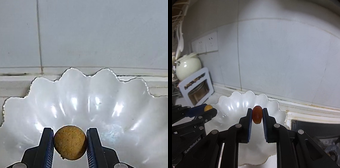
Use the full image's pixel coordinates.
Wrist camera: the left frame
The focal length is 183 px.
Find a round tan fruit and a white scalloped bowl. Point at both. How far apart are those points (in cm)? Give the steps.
Round tan fruit: pixel (70, 142), depth: about 10.8 cm
White scalloped bowl: pixel (146, 122), depth: about 28.9 cm
Difference across the image: about 13.4 cm
Depth difference = 28.9 - 10.8 = 18.1 cm
Total distance = sqrt(difference across the image^2 + depth difference^2) = sqrt(13.4^2 + 18.1^2) = 22.5 cm
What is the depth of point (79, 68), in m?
0.343
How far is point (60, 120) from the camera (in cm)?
29.8
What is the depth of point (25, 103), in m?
0.271
